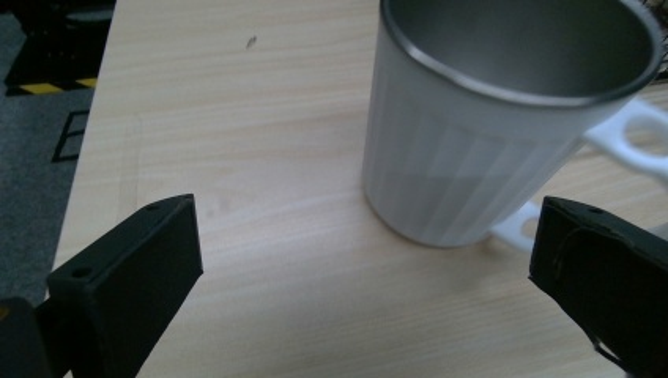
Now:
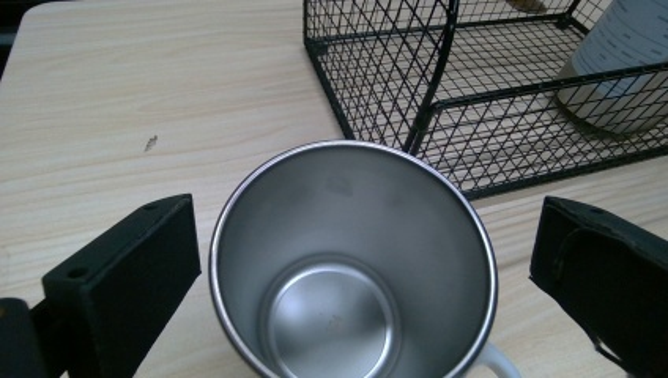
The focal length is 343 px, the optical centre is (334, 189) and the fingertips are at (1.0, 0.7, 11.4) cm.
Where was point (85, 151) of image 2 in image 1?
[195, 47]
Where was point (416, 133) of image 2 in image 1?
out of view
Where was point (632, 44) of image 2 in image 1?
out of view
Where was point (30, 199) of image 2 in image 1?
[153, 80]
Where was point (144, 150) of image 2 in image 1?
[245, 47]
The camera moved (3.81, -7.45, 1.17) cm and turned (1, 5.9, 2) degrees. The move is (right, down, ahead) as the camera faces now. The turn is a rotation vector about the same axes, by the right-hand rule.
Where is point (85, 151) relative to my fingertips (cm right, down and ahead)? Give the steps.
Match in image 1: (195, 47)
Lens distortion: small
Without the rotation = (195, 47) rotated by (-1, -5.9, -2) degrees = (148, 53)
Shift in y = 53 - 151 = -98 px
Pixels from centre = 53 - 189 = -136 px
Depth = (focal length × move down - pixels from centre × move ahead) / shift = (343 × (-7.45) - (-136) × 1.17) / (-98) = (-2555.35 - (-159.12)) / (-98) = -2396.23 / (-98) = 24.5 cm
Right of the camera = (x - centre x) × depth / focal length = (85 - 334) × 24.5 / 343 = -17.8 cm
Down from the camera = (y - centre y) × depth / focal length = (151 - 189) × 24.5 / 343 = -2.7 cm
Offset = (right, down, depth) - fingertips = (-17.8, -2.7, 24.5) - (1.0, 0.7, 11.4) = (-18.8, -3.4, 13.1) cm
Between the fingers? no
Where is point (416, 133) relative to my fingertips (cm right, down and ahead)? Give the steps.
Match in image 1: out of view, so can't triangulate
Depth ≈ 15.8 cm
Right of the camera = (x - centre x) × depth / focal length = (416 - 334) × 15.8 / 343 = 3.8 cm
Down from the camera = (y - centre y) × depth / focal length = (133 - 189) × 15.8 / 343 = -2.6 cm
Offset = (right, down, depth) - fingertips = (3.8, -2.6, 15.8) - (1.0, 0.7, 11.4) = (2.8, -3.3, 4.4) cm
Between the fingers? no
